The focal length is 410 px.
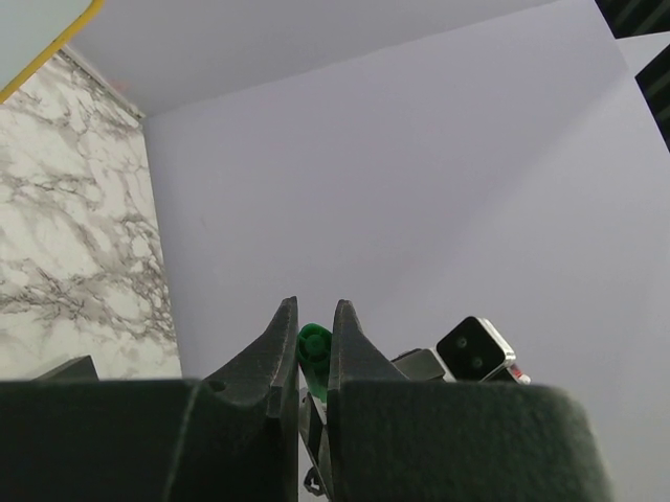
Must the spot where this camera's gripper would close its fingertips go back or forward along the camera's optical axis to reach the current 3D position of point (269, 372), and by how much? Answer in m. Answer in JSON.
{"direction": "back", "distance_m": 0.068}

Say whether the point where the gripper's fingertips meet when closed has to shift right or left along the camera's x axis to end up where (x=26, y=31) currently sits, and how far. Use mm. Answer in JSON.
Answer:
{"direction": "left", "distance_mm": 145}

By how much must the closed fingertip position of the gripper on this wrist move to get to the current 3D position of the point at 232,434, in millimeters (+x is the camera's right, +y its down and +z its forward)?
(-6, 3, -100)

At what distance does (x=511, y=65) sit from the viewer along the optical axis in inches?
30.81

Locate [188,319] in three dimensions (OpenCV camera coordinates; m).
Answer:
(-0.288, 0.122, 0.787)

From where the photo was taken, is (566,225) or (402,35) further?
(402,35)

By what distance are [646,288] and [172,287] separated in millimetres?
854

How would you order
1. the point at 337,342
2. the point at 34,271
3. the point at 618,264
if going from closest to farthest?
the point at 337,342
the point at 34,271
the point at 618,264

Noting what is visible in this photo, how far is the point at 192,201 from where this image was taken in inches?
32.66

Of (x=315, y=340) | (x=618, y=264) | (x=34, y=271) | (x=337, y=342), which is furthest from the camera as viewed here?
(x=618, y=264)

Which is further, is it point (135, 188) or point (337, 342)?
point (135, 188)

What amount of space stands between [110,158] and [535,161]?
0.74m

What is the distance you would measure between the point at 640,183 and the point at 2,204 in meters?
0.94

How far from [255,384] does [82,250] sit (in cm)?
57.6

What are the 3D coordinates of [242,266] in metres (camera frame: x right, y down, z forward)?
(-0.186, 0.020, 0.794)

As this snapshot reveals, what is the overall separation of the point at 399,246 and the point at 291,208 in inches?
8.69

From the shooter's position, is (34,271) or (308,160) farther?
(308,160)

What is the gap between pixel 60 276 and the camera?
493 millimetres

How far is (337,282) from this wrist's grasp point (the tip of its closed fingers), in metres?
0.62

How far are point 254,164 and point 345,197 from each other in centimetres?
19.9

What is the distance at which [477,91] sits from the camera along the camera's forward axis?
78.4cm

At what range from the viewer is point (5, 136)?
1.527 ft

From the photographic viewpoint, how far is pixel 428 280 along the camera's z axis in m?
0.74

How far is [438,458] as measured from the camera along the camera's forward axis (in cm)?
3.0

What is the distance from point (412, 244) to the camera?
75.7 centimetres

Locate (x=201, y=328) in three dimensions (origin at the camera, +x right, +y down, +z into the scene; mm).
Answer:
(-262, 139, 782)

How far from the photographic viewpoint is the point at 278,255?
0.79 metres
